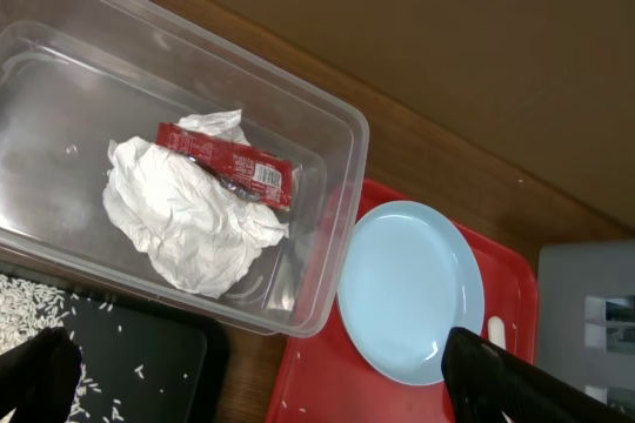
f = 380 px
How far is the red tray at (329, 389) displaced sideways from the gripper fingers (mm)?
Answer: 63 mm to the right
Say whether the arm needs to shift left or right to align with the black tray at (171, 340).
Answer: Left
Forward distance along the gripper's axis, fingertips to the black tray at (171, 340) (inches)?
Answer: Roughly 6.5 in
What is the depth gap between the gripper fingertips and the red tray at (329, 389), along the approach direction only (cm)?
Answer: Roughly 17.4 cm
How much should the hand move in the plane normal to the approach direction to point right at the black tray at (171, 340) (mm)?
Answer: 75 mm to the left, 162 mm down
